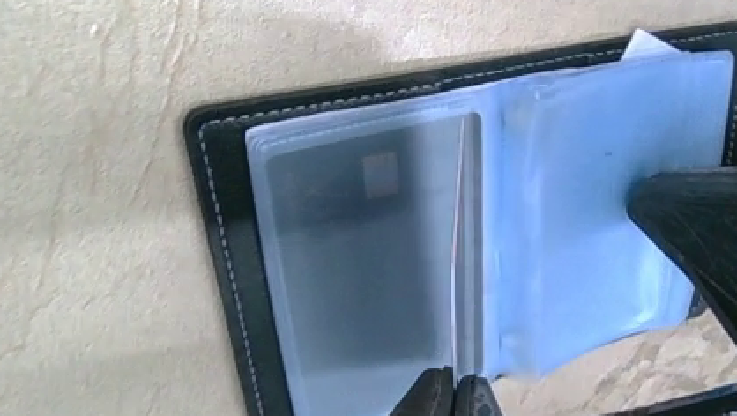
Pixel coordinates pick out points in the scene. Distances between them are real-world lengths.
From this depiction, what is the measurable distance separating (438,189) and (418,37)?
3.7 centimetres

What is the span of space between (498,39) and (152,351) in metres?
0.114

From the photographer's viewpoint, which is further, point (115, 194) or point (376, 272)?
point (376, 272)

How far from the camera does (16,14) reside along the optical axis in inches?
6.05

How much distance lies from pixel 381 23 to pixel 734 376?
215mm

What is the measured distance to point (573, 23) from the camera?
192mm

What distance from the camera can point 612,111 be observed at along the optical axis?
198mm

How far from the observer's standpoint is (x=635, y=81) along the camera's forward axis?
197 mm

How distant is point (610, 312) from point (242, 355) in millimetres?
115

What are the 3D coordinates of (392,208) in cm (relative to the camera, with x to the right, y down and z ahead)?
(0.6, 0.0, 18.8)

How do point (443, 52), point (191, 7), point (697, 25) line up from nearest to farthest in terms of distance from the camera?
point (191, 7), point (443, 52), point (697, 25)

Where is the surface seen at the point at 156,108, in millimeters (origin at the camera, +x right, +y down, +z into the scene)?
(-43, -20, 169)

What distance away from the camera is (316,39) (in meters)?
0.173

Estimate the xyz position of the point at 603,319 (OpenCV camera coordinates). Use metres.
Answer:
(0.075, 0.036, 0.233)

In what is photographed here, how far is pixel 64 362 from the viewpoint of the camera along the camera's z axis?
0.614ft

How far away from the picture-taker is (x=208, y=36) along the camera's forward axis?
0.166 metres

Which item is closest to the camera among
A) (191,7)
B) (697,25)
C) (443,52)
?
(191,7)

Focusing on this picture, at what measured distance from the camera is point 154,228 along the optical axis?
18.0cm

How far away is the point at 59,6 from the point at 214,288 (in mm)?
71

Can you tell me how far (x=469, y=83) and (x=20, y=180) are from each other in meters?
0.099

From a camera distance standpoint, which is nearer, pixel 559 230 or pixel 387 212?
pixel 387 212

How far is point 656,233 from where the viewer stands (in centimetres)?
20.6
